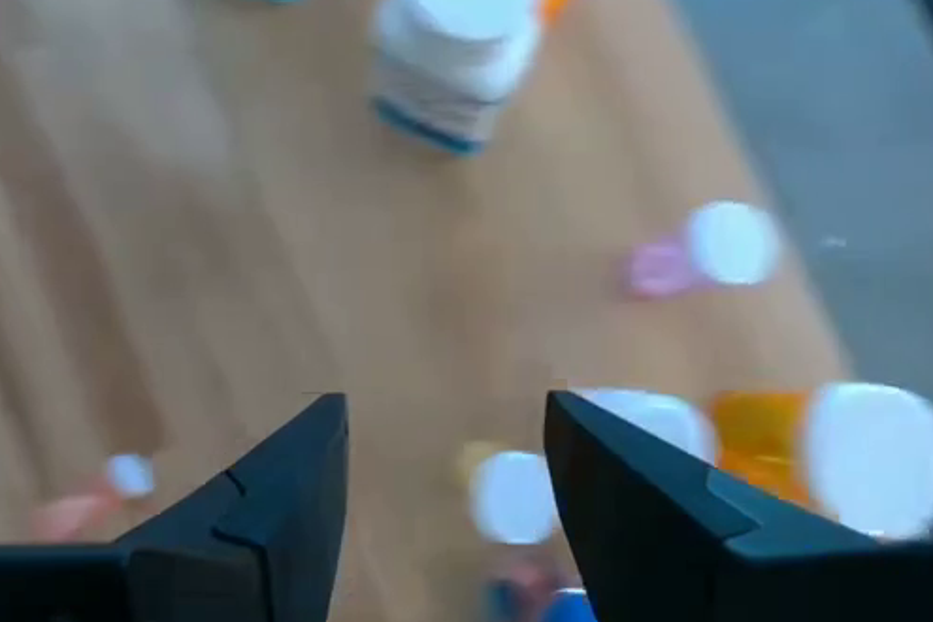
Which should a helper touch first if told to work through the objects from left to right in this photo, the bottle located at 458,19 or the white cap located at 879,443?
the bottle
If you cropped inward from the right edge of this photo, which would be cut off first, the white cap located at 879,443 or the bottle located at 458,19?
the white cap
